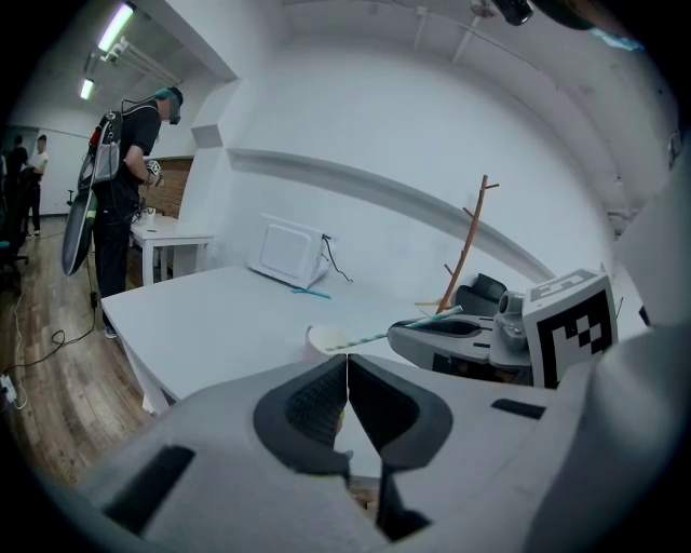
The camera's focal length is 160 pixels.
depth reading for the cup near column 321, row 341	273 mm
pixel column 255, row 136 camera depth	954 mm
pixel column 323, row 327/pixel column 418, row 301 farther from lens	pixel column 418, row 301
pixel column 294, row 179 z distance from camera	1132 mm
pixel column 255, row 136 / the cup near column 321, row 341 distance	1548 mm
